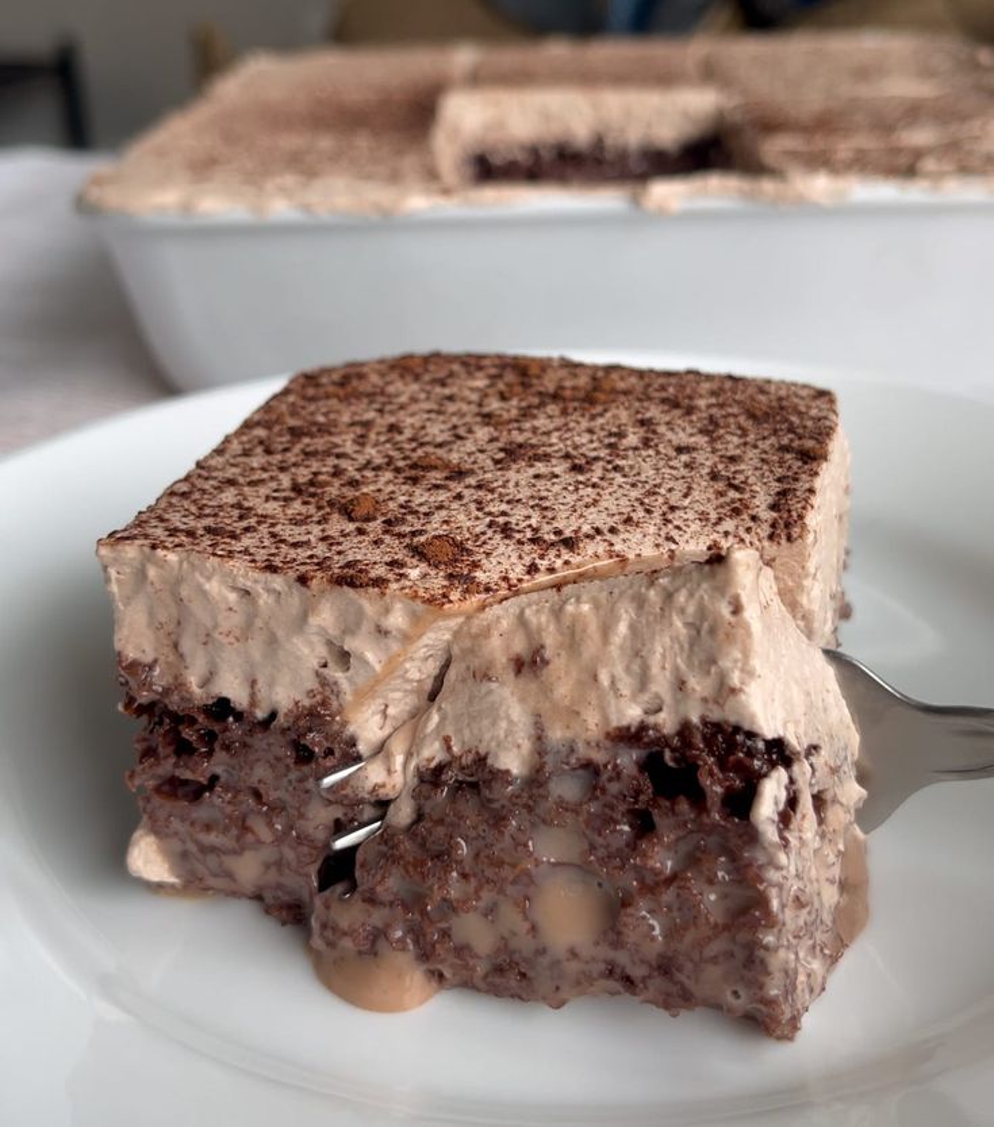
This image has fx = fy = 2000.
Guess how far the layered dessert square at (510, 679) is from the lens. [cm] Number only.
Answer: 20.0
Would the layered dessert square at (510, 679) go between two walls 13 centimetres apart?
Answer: Yes
